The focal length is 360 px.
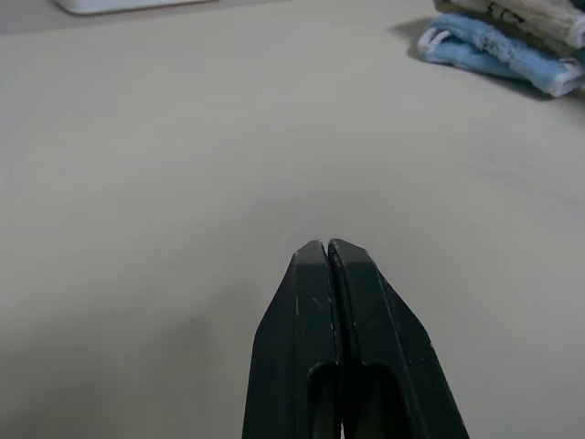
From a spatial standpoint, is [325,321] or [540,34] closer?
[325,321]

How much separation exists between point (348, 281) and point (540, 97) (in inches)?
14.13

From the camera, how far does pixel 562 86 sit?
1.039ft

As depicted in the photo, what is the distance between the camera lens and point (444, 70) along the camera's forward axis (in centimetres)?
35.5

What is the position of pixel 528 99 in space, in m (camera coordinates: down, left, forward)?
(-0.111, -0.215, 0.322)

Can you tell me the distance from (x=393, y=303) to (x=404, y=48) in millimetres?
397

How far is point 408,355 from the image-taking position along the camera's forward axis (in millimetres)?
60

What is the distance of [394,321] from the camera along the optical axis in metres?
0.065

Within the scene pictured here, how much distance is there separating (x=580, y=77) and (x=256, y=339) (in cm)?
40.2

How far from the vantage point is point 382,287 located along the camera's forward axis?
71mm

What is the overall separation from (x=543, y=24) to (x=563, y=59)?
0.036m

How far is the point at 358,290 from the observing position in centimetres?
7.0

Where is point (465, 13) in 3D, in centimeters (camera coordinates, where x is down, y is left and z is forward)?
(-21.4, -17.8, 36.3)

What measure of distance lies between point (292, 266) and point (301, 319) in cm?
1.8

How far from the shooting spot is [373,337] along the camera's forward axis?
0.202 feet

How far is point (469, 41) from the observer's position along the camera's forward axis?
1.193ft

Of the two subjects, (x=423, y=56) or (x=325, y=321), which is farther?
(x=423, y=56)

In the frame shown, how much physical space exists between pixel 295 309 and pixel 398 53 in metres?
0.382

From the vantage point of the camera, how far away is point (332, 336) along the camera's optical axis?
62 millimetres

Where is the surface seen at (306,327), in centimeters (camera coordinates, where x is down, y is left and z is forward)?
(1.9, -0.3, 6.4)
